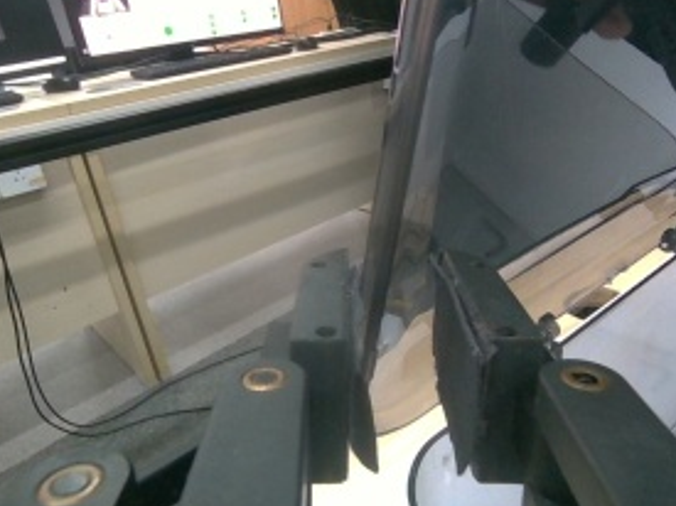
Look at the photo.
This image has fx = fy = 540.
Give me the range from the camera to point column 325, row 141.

Somewhere near 155 cm.

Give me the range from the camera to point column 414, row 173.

Somewhere near 9 cm.

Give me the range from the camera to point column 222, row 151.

Somewhere near 135 cm.

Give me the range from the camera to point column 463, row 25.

Somewhere near 8 cm.

